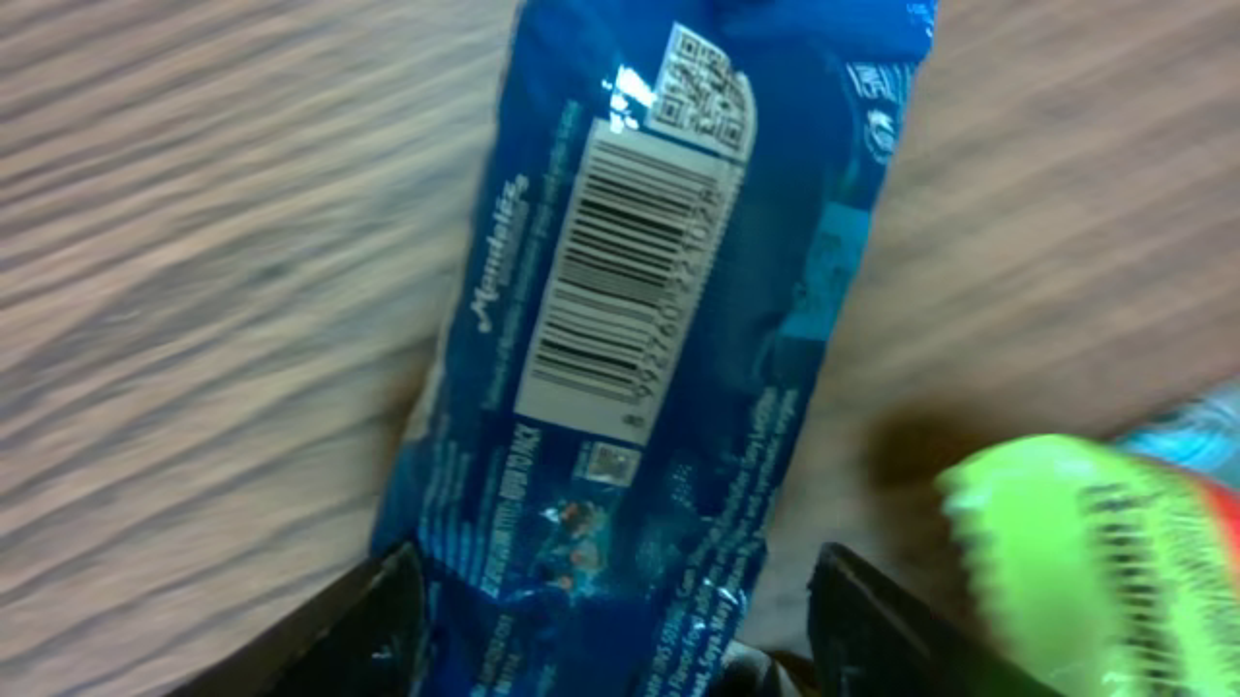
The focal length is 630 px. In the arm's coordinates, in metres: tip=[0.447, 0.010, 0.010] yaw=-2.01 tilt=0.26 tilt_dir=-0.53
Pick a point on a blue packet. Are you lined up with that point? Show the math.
Blue packet: at (704, 113)
Spot straight below the gripper: (612, 576)
Error right in the image ≈ 0.010 m
Error up in the image ≈ 0.064 m
Image right, in the arm's axes = (cos(yaw), sin(yaw)) = (cos(-2.01), sin(-2.01)) = (-0.425, -0.905)
Image up, in the arm's axes = (-sin(yaw), cos(yaw)) = (0.905, -0.425)
Move = error right × image right + error up × image up = 0.010 × (-0.425, -0.905) + 0.064 × (0.905, -0.425) = (0.054, -0.036) m
Target = tip + move = (0.447, 0.010) + (0.054, -0.036) = (0.501, -0.026) m
Distance to move = √(0.054² + (-0.036)²) = 0.065 m
Lined up (within 0.02 m)? 0.065 ≥ 0.02, so no
